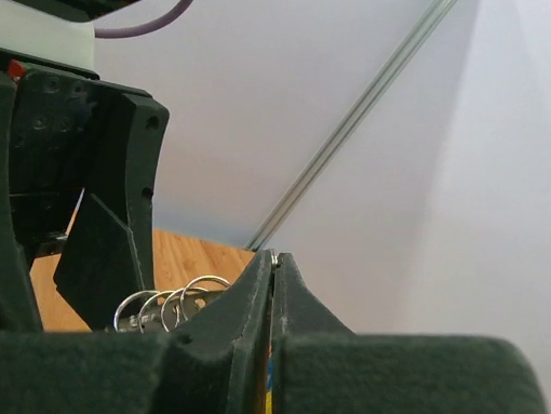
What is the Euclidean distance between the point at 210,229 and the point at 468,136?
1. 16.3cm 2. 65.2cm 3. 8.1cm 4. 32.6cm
2.

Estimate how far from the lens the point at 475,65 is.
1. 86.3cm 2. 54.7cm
1.

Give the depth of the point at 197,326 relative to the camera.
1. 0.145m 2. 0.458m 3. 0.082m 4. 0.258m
3.

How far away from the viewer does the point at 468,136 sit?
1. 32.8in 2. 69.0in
1.

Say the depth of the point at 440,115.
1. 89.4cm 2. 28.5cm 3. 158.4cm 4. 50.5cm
1.

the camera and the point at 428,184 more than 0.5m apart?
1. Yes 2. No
1.

